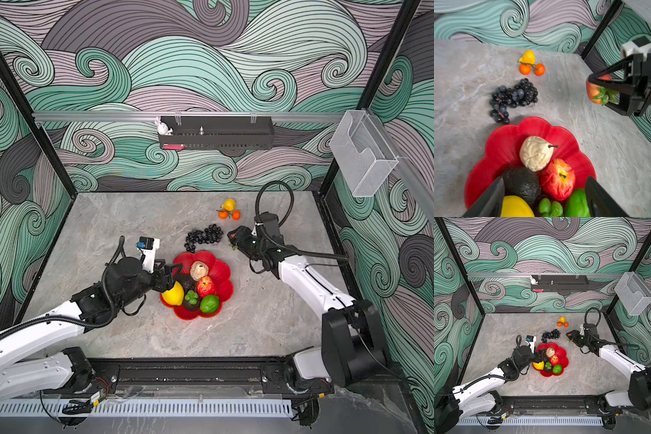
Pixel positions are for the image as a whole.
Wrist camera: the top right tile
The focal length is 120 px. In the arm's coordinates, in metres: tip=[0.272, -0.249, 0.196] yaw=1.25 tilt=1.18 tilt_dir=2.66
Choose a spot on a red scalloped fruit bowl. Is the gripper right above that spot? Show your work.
Red scalloped fruit bowl: at (505, 144)
Where the gripper would land: (514, 197)
Error right in the image ≈ -0.026 m
Error up in the image ≈ 0.089 m
Image right, in the arm's axes = (cos(yaw), sin(yaw)) = (cos(1.25), sin(1.25)) = (0.315, 0.949)
Image up, in the arm's axes = (-sin(yaw), cos(yaw)) = (-0.949, 0.315)
Move = error right * image right + error up * image up = -0.026 * (0.315, 0.949) + 0.089 * (-0.949, 0.315) = (-0.093, 0.003) m
Goal = tip + move = (0.272, -0.249) + (-0.093, 0.003) = (0.179, -0.246) m
Length of the move = sqrt((-0.093)^2 + 0.003^2) = 0.093 m
Lined up (within 0.02 m)? 0.093 >= 0.02, so no
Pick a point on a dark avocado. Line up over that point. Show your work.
Dark avocado: at (521, 183)
Where the gripper would land: (514, 197)
Error right in the image ≈ 0.013 m
Error up in the image ≈ 0.021 m
Image right, in the arm's axes = (cos(yaw), sin(yaw)) = (cos(1.25), sin(1.25)) = (0.315, 0.949)
Image up, in the arm's axes = (-sin(yaw), cos(yaw)) = (-0.949, 0.315)
Move = error right * image right + error up * image up = 0.013 * (0.315, 0.949) + 0.021 * (-0.949, 0.315) = (-0.016, 0.019) m
Goal = tip + move = (0.272, -0.249) + (-0.016, 0.019) = (0.256, -0.230) m
Length of the move = sqrt((-0.016)^2 + 0.019^2) = 0.025 m
Lined up before moving (within 0.02 m)? 0.025 >= 0.02, so no
